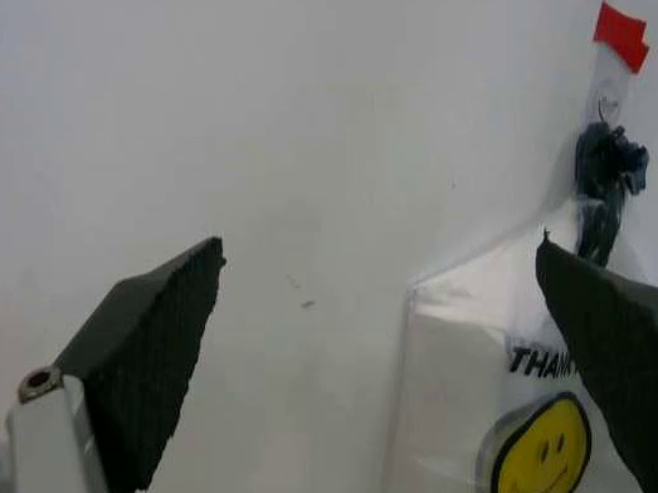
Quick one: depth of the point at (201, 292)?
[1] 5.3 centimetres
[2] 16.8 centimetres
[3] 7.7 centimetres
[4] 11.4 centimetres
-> 4
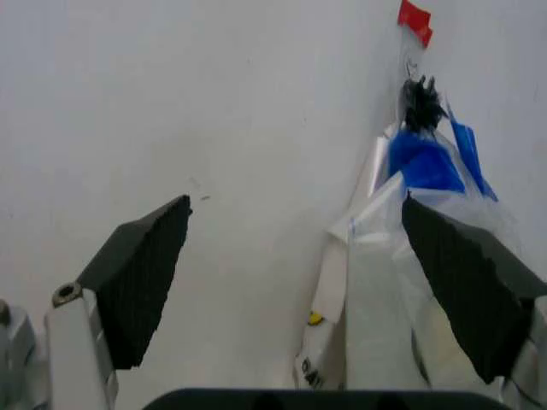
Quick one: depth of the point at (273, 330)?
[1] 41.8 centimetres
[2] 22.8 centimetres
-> 1
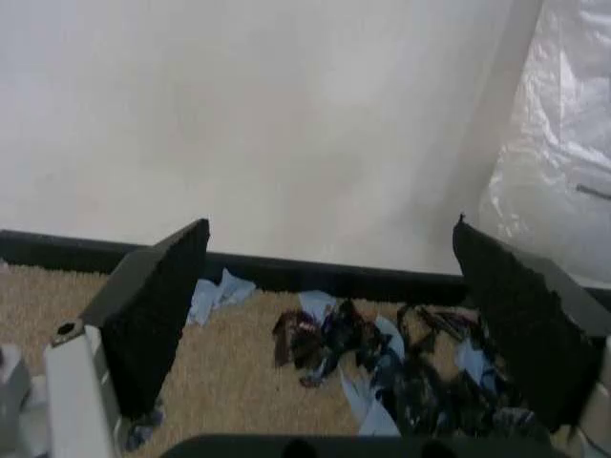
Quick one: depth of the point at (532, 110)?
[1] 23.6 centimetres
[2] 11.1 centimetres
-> 1
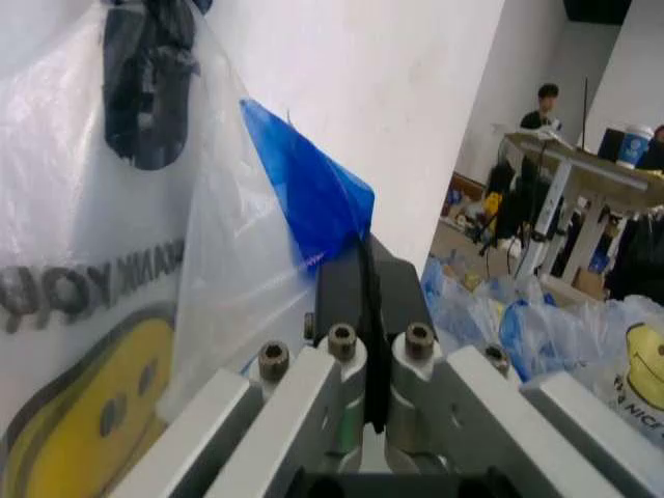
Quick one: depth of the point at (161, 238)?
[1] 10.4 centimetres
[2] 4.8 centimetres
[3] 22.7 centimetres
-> 3
